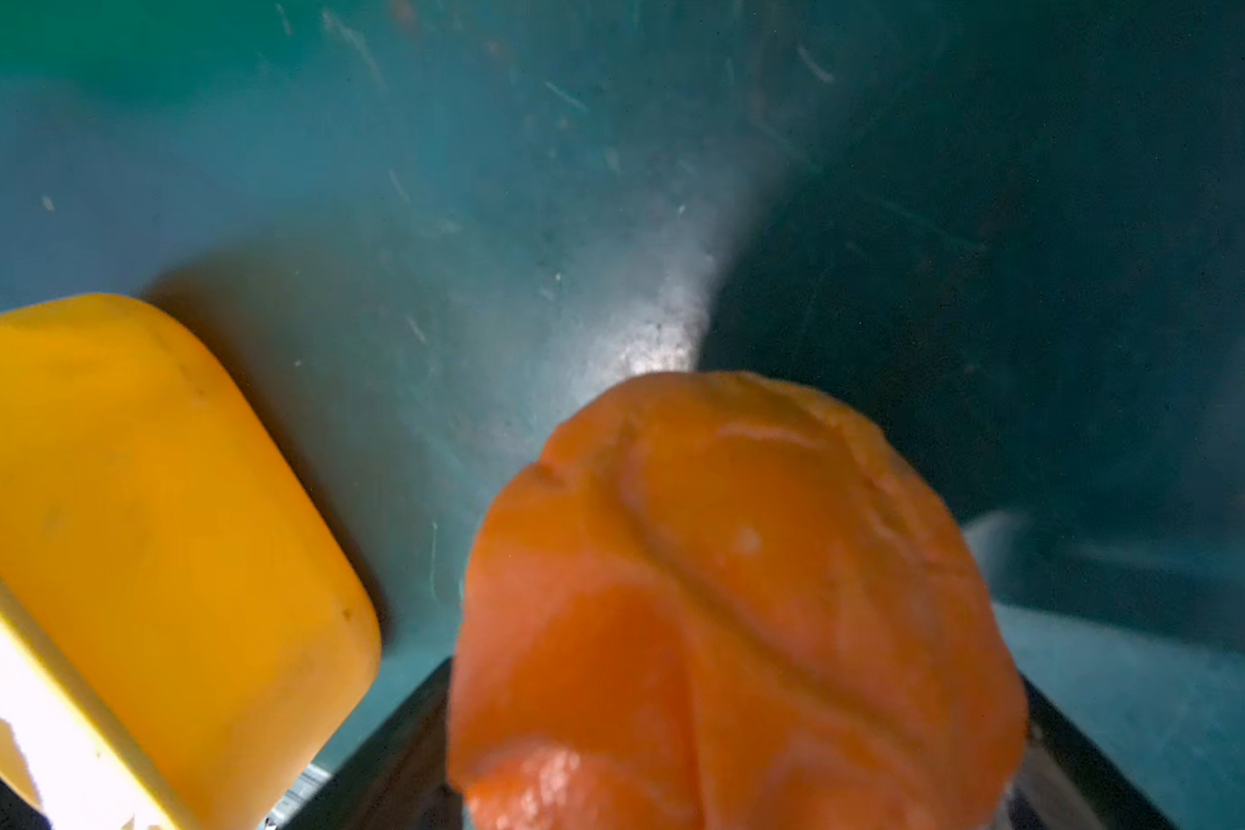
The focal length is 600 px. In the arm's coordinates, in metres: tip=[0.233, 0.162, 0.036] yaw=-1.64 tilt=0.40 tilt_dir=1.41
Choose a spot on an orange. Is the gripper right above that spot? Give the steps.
Orange: at (738, 713)
Where the gripper would land: (773, 553)
Error right in the image ≈ 0.011 m, after correcting for the viewing angle (in raw pixels, the point is left of the landing spot)
Error up in the image ≈ 0.027 m, after correcting for the viewing angle (in raw pixels, the point is below the landing spot)
Image right, in the arm's axes = (cos(yaw), sin(yaw)) = (cos(-1.64), sin(-1.64)) = (-0.069, -0.998)
Image up, in the arm's axes = (-sin(yaw), cos(yaw)) = (0.998, -0.069)
Move = error right × image right + error up × image up = 0.011 × (-0.069, -0.998) + 0.027 × (0.998, -0.069) = (0.026, -0.013) m
Goal = tip + move = (0.233, 0.162) + (0.026, -0.013) = (0.259, 0.149) m
Length of the move = √(0.026² + (-0.013)²) = 0.029 m
Lined up (within 0.02 m)? 0.029 ≥ 0.02, so no
